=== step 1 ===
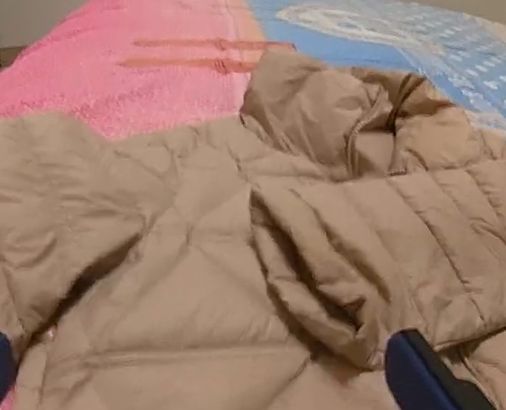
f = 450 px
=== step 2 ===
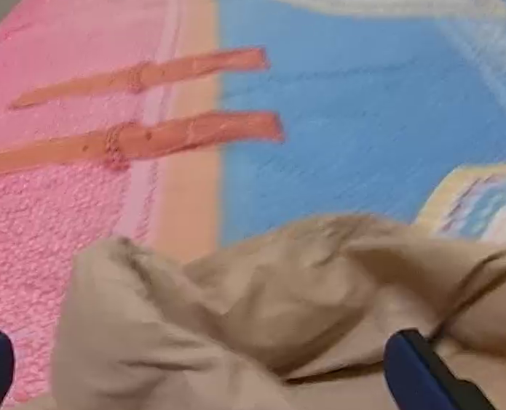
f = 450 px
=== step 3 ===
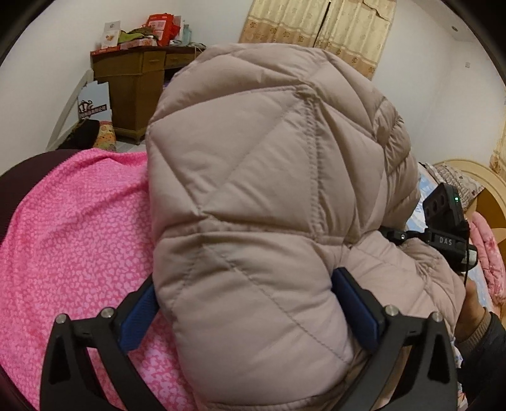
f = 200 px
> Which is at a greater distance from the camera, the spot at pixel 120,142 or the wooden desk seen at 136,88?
spot at pixel 120,142
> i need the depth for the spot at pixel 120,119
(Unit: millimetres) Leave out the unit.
1049
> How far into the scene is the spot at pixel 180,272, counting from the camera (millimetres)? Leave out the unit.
76
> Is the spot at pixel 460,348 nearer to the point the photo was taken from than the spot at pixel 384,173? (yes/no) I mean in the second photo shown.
yes
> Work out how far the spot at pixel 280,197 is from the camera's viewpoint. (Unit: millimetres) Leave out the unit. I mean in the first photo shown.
235
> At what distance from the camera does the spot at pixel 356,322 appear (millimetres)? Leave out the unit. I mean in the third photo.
70
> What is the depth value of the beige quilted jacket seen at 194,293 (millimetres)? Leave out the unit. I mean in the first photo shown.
224
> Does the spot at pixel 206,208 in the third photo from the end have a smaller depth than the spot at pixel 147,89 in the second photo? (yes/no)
yes
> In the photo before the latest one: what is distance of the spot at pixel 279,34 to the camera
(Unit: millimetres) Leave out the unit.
427
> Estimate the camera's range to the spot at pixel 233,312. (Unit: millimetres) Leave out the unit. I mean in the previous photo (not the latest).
145
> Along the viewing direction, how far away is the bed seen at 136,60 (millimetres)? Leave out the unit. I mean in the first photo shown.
553
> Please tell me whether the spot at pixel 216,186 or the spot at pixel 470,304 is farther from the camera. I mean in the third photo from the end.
spot at pixel 216,186
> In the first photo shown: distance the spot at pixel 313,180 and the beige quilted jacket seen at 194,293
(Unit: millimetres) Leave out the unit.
152
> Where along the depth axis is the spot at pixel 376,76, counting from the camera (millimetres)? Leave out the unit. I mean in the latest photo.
1255
